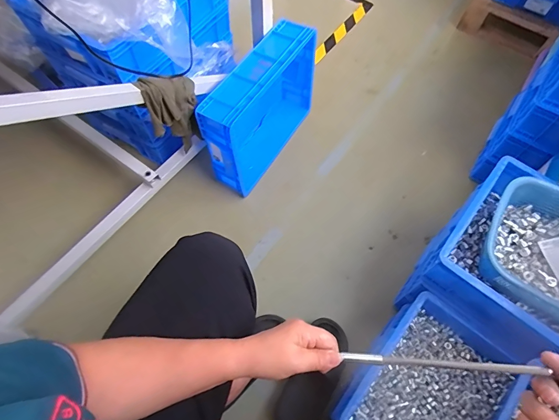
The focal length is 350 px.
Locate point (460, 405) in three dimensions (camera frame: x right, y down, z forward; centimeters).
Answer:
(33.5, 36.2, 64.3)

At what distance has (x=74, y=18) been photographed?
704mm

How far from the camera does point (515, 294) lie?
0.633m

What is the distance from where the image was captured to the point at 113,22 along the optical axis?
0.714 metres

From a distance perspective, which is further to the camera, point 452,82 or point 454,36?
point 454,36

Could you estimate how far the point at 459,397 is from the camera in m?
0.651

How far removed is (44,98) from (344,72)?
979 mm

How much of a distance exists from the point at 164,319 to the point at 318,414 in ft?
1.540

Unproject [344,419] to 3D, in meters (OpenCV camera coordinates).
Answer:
(0.110, 0.355, 0.590)

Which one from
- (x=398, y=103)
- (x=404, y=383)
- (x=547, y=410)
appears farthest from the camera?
(x=398, y=103)

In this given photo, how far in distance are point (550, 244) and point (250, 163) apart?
2.426 feet

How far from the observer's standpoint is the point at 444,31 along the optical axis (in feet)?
4.652

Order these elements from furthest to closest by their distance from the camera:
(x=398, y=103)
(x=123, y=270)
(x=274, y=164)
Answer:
(x=398, y=103), (x=274, y=164), (x=123, y=270)

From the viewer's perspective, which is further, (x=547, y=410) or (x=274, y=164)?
(x=274, y=164)

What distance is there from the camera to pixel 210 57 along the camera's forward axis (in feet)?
3.116

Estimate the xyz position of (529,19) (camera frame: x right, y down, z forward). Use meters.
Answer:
(0.910, -0.693, 1.277)

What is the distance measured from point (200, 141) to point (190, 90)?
21.8 cm

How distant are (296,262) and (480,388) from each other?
1.595ft

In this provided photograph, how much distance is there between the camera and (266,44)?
909mm

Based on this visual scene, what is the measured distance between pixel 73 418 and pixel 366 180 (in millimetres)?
942

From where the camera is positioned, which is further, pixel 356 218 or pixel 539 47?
pixel 539 47

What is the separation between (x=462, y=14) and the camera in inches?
53.54

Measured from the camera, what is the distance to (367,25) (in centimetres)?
139.4
